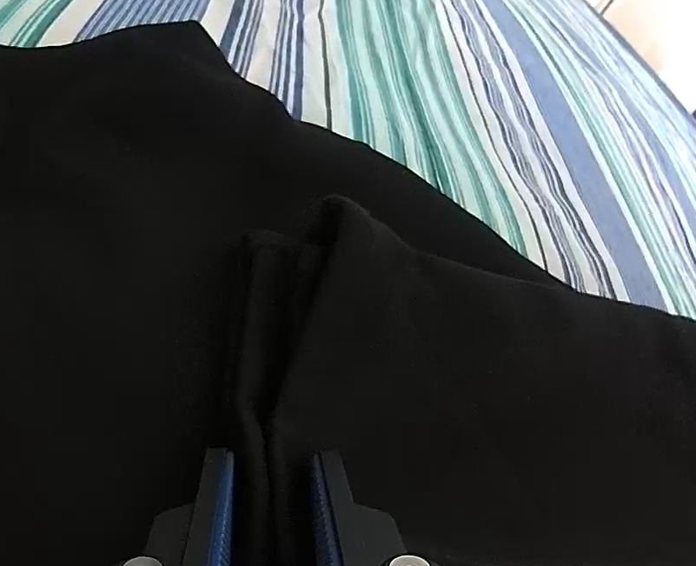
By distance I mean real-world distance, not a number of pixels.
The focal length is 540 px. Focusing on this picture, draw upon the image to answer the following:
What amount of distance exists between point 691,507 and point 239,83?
0.790 ft

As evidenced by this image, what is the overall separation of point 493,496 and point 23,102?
18.0cm

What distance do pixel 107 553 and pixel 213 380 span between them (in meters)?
0.048

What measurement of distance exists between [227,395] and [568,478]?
0.110m

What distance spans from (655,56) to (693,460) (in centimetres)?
332.9

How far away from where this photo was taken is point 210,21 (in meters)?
0.248

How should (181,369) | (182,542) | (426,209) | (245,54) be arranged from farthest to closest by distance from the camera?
(245,54), (426,209), (181,369), (182,542)

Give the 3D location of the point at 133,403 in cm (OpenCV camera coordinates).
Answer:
(-4.8, 2.7, 11.1)

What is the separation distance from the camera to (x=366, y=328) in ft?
0.456

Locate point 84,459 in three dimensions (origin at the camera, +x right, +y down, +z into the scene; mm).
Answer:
(-55, 37, 99)

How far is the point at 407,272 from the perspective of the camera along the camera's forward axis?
155 millimetres

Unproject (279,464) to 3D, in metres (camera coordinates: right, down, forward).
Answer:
(-0.014, 0.039, 0.111)

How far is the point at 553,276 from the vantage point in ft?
0.800

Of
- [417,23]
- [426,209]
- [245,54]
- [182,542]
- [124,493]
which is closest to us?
[182,542]

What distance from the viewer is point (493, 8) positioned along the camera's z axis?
52.6cm

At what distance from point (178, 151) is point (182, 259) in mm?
38

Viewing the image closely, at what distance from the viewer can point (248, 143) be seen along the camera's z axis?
0.544 feet

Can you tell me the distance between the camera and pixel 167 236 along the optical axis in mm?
138

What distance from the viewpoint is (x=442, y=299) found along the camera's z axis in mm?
158

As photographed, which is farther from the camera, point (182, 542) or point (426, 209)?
point (426, 209)

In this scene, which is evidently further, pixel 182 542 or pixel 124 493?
pixel 124 493

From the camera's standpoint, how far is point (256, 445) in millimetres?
113
